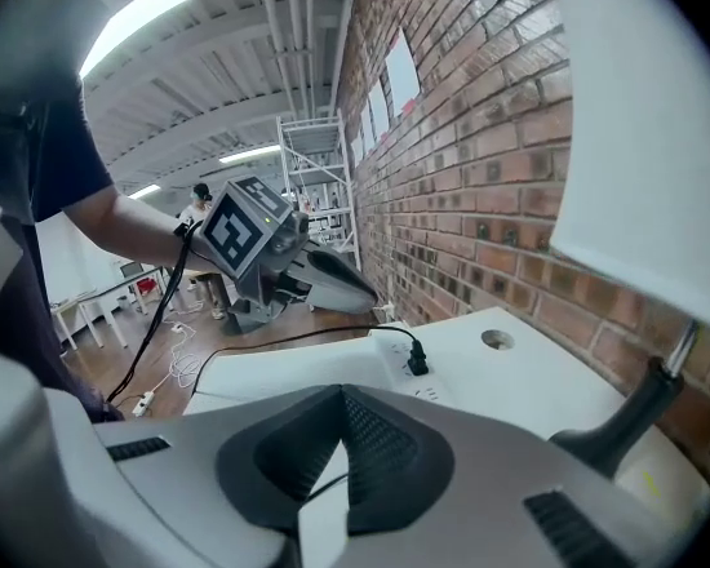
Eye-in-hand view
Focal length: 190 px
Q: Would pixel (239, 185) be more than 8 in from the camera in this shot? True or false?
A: False
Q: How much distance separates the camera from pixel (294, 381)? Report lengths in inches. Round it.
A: 10
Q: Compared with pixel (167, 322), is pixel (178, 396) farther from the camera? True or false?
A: False
